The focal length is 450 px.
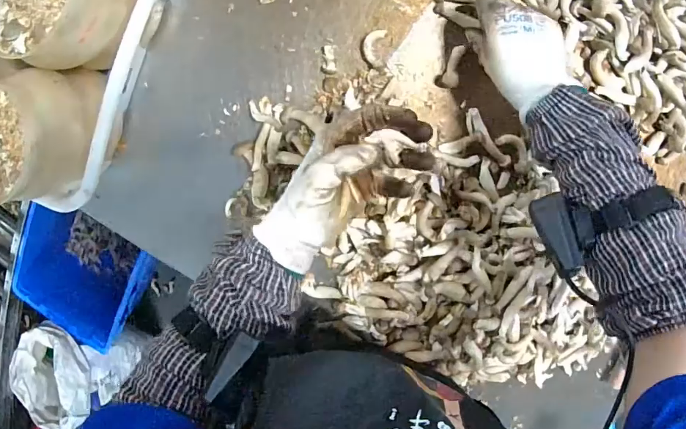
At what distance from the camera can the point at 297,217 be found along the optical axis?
37.8cm

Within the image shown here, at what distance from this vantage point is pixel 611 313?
1.017ft

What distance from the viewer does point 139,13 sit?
38.1 cm

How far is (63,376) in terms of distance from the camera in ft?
3.327

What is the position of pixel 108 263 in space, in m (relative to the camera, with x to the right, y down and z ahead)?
(-0.780, 0.138, 1.339)

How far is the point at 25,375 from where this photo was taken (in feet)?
3.382

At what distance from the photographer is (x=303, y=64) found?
1.570 ft

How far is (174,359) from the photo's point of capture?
35.1 centimetres

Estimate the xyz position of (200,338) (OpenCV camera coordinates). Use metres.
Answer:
(-0.124, 0.104, 0.362)

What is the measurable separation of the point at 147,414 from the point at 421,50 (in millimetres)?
446

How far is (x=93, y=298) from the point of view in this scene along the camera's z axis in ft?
4.226

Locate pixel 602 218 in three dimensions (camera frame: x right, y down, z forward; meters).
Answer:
(0.209, -0.002, 0.320)

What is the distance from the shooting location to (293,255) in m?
0.397
